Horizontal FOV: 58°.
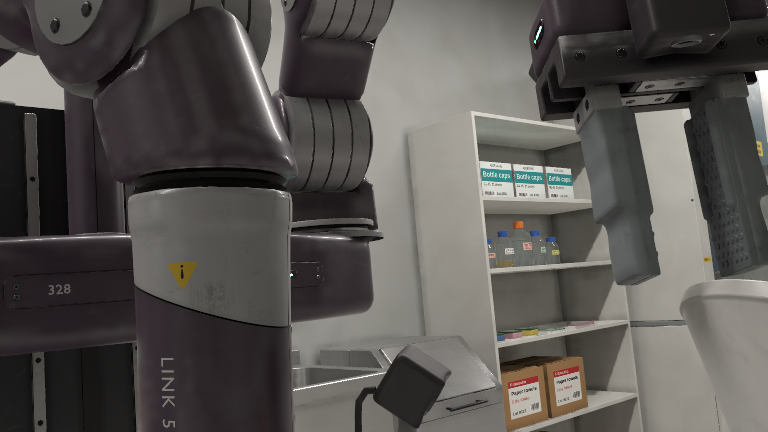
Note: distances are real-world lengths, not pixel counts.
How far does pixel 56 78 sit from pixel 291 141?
0.368 meters

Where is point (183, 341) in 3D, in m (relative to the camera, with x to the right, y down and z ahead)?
(-0.078, 0.049, 0.268)

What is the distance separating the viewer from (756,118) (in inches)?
165.94

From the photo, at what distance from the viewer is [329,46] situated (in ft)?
2.170

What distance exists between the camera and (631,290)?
3786 millimetres

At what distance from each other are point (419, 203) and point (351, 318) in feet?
2.177

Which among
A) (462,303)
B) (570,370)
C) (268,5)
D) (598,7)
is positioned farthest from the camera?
(570,370)

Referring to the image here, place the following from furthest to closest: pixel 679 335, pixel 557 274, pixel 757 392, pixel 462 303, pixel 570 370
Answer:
pixel 557 274, pixel 679 335, pixel 570 370, pixel 462 303, pixel 757 392

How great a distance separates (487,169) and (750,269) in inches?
111.40

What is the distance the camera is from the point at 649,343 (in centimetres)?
370.6

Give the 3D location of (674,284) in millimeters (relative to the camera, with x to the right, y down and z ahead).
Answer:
(1517, 358, 3602)

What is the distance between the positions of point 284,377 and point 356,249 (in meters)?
0.385

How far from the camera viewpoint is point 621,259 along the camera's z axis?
0.963ft

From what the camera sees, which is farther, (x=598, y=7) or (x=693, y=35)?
(x=598, y=7)

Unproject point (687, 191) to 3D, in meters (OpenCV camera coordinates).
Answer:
(1.563, -0.126, 3.552)

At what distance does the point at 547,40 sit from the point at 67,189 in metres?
0.542

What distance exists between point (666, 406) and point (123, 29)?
3.866 meters

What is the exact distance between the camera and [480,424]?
2.631 meters

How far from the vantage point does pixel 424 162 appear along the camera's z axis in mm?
3273

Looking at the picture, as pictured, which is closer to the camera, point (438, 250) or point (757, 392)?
point (757, 392)

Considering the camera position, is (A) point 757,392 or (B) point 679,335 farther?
(B) point 679,335

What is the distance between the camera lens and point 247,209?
276 mm

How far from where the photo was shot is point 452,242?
10.279ft
